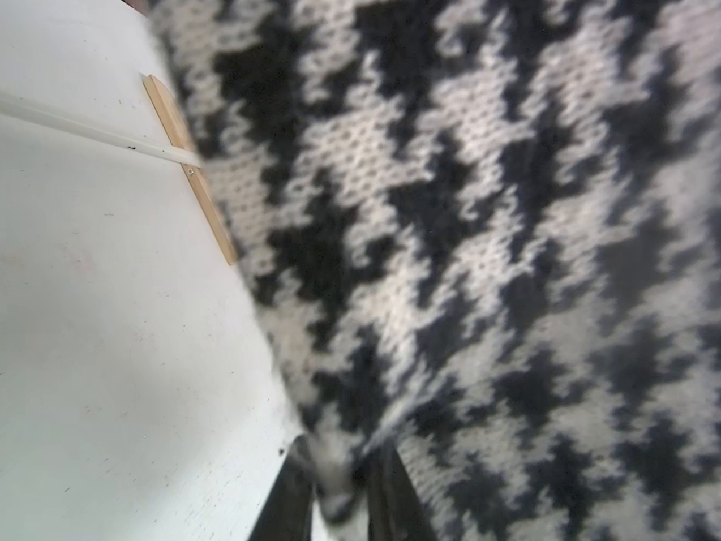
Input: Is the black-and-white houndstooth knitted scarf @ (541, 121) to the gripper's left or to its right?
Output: I'm going with right.
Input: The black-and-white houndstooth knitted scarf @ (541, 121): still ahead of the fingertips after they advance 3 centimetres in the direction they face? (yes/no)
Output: No.
